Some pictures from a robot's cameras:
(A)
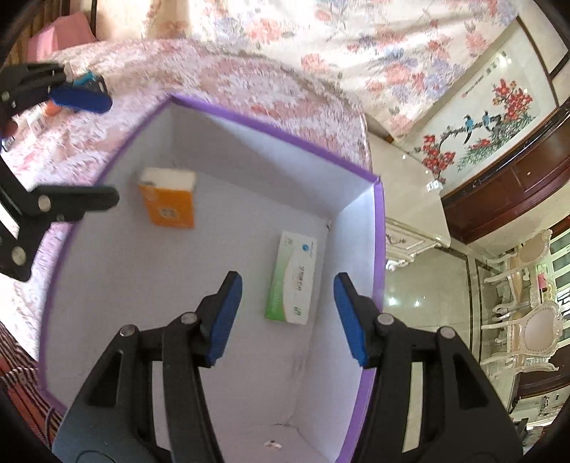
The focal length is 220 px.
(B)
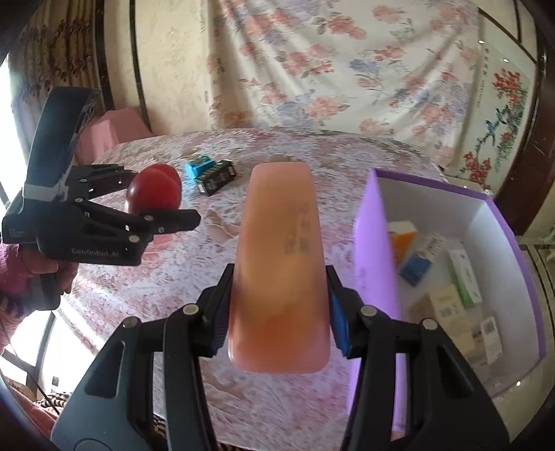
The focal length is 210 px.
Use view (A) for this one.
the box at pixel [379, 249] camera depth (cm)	18
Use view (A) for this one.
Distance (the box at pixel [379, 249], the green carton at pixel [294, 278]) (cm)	10
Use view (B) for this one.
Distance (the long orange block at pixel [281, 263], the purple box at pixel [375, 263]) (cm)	14
